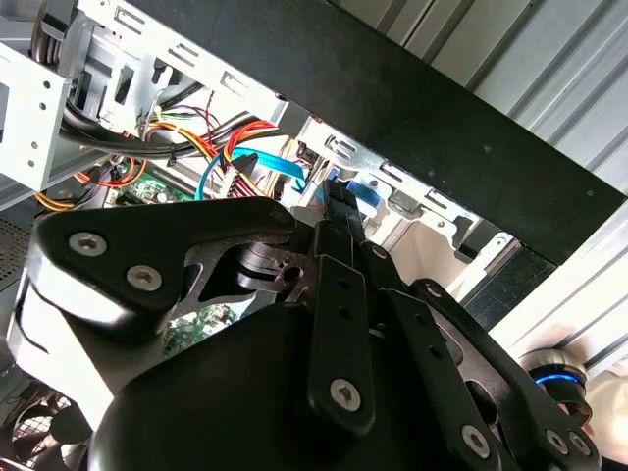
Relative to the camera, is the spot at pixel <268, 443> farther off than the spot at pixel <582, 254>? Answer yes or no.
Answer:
No.
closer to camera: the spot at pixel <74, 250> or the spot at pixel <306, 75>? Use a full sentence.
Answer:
Of the spot at pixel <74, 250> and the spot at pixel <306, 75>, nearest the camera position is the spot at pixel <74, 250>.
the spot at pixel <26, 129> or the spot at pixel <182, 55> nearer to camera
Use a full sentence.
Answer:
In the comparison between the spot at pixel <26, 129> and the spot at pixel <182, 55>, the closer to the camera is the spot at pixel <182, 55>.
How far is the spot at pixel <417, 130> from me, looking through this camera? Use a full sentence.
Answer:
The depth at the spot at pixel <417, 130> is 14.3 centimetres.
